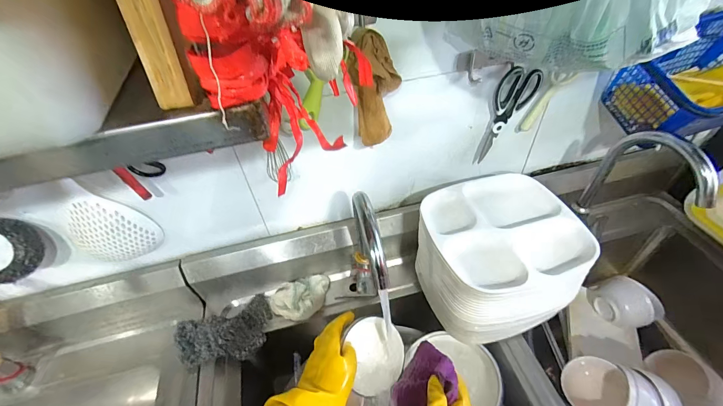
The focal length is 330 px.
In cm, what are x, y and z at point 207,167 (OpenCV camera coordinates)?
(-43.2, -9.9, 91.1)

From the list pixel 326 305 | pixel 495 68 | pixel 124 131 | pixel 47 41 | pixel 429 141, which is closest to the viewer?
pixel 47 41

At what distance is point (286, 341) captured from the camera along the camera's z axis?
709mm

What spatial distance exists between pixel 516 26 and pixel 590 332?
71.7 centimetres

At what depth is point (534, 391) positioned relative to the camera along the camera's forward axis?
0.57 meters

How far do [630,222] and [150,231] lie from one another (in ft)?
3.35

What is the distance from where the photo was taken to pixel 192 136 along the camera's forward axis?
0.19 m

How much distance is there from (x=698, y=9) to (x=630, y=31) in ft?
0.19

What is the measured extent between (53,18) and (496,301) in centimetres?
54.5

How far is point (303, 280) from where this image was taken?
0.74 meters

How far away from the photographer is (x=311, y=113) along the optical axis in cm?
50.7

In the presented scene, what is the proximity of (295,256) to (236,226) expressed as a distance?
42.9 centimetres

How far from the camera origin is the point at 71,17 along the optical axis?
0.513ft

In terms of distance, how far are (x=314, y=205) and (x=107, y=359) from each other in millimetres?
605

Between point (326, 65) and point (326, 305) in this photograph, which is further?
point (326, 305)

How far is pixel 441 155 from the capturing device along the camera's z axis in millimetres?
668

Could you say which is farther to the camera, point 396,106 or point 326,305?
point 326,305

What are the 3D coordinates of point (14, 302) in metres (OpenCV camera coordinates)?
(-0.647, 0.185, 0.606)

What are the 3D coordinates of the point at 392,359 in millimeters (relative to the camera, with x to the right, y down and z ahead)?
(52, 262, 546)

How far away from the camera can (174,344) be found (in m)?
0.65

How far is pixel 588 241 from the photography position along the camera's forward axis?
532 mm

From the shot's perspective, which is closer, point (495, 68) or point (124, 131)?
point (124, 131)

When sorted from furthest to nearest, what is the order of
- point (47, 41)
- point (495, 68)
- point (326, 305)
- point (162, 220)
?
point (162, 220)
point (326, 305)
point (495, 68)
point (47, 41)
